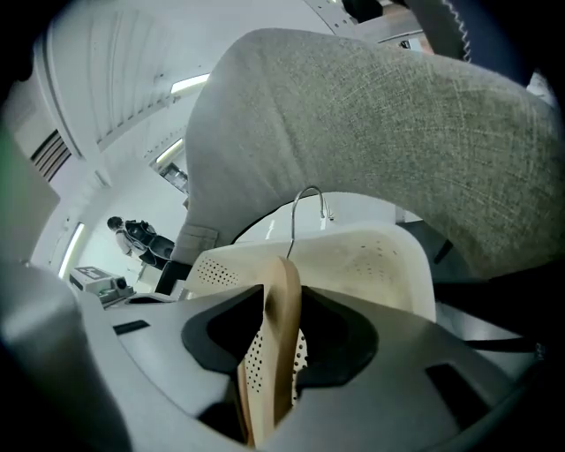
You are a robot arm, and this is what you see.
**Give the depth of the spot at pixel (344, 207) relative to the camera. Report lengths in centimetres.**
Looks like 100.0cm.

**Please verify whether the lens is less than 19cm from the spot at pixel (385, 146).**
Yes

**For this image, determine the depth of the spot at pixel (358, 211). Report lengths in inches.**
About 35.0in.

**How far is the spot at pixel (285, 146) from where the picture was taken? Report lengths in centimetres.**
Looks like 16.8cm.

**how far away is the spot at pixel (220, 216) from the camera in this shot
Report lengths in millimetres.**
I'd estimate 277mm.

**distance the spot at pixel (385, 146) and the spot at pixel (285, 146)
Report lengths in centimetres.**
12.4cm

